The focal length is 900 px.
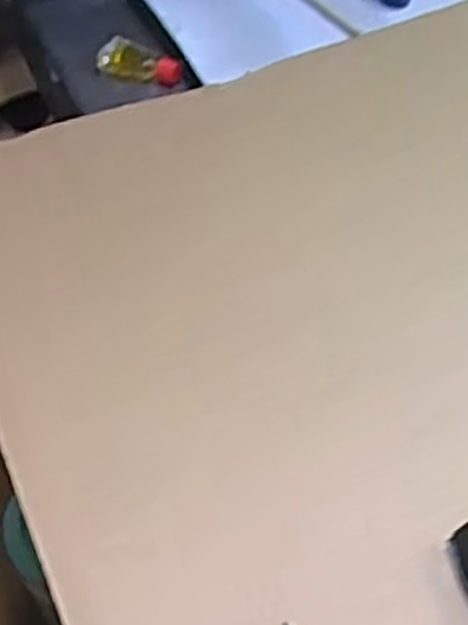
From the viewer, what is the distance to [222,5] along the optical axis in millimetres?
588

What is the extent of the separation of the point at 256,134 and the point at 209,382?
13.9 cm

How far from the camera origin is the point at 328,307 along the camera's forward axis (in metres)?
0.41

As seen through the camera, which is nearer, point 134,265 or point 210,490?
point 210,490

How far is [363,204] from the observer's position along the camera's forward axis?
446 millimetres

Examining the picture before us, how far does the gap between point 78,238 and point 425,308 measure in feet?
0.54

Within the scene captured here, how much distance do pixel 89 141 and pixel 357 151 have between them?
0.14m

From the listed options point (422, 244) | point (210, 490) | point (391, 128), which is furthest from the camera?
point (391, 128)

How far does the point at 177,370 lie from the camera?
39.7 cm

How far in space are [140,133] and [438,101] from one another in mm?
159

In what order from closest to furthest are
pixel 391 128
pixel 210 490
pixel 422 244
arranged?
pixel 210 490 < pixel 422 244 < pixel 391 128

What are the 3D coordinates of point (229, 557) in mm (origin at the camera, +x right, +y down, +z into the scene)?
(-2, 90, 327)

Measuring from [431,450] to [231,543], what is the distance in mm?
86

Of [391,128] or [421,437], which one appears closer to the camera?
[421,437]

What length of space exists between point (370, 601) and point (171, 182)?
0.732ft

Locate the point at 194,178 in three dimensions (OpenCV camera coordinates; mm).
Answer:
(-19, -65, 441)

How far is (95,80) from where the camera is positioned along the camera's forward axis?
1.934ft

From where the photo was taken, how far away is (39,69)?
60.9cm

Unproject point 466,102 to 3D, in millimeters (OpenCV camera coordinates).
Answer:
(125, -112, 480)

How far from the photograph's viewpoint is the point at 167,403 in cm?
38.3

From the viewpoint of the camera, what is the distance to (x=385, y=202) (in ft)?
1.46

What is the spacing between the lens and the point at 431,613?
0.986ft
